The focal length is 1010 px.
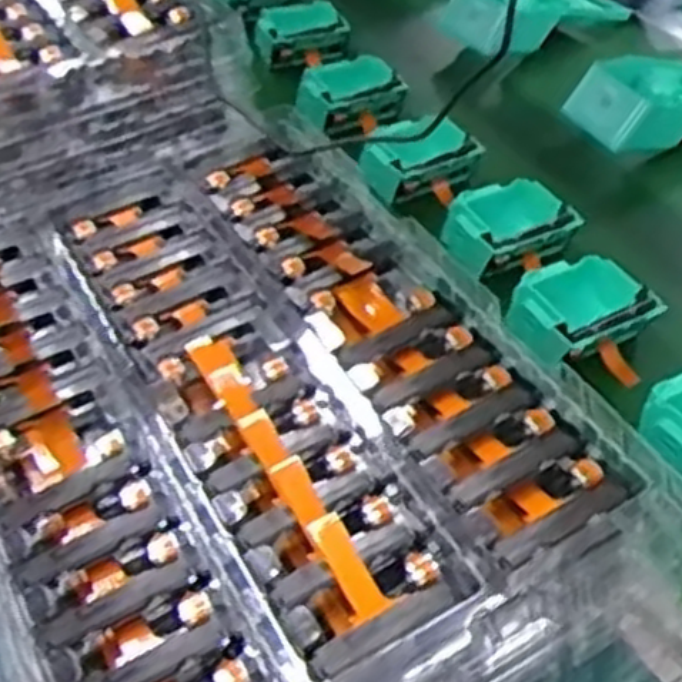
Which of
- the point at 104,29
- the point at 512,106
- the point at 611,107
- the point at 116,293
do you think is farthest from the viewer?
the point at 512,106

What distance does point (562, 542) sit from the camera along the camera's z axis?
0.403 meters

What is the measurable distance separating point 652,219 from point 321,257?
1.037 ft

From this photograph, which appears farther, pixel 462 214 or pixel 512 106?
pixel 512 106

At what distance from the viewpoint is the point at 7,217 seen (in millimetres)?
613

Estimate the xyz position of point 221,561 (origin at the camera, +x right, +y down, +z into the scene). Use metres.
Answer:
(-0.049, 0.091, 0.424)

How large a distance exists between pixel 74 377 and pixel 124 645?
14.6cm

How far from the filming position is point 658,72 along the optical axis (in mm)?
848

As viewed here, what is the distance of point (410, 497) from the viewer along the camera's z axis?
429mm

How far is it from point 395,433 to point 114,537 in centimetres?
12.8

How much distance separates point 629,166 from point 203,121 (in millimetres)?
346

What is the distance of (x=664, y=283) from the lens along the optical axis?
0.679 meters

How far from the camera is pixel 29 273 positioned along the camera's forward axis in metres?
0.560

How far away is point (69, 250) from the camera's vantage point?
0.564 metres

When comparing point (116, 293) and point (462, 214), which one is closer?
point (116, 293)

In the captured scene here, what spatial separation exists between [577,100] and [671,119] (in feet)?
0.252

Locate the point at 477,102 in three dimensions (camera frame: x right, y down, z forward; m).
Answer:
(0.121, -0.212, 0.890)

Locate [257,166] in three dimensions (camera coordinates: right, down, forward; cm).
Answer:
(-5.0, -10.6, 61.9)

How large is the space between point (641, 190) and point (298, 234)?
1.092 feet

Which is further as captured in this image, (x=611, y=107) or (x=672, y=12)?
(x=672, y=12)

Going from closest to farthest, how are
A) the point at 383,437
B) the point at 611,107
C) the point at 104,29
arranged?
the point at 383,437
the point at 104,29
the point at 611,107

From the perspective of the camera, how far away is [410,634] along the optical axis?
0.384 meters

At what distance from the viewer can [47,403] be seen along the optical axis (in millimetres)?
491
